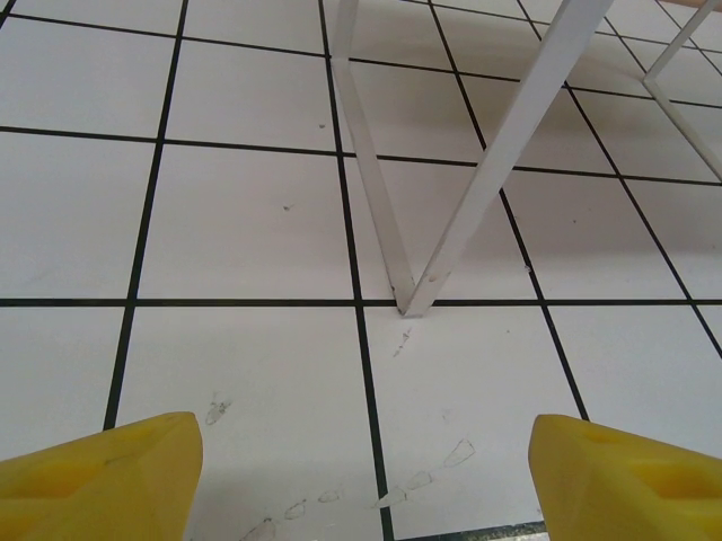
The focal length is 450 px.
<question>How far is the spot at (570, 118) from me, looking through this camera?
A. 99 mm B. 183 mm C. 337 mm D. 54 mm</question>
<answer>C.</answer>
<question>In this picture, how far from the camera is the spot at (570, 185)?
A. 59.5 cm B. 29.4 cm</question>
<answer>B.</answer>
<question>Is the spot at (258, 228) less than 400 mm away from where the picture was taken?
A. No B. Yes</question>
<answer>B.</answer>
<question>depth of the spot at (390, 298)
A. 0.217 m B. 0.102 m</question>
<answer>A.</answer>
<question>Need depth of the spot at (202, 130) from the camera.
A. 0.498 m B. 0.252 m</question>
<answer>B.</answer>
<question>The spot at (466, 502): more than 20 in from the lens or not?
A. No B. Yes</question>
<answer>A.</answer>
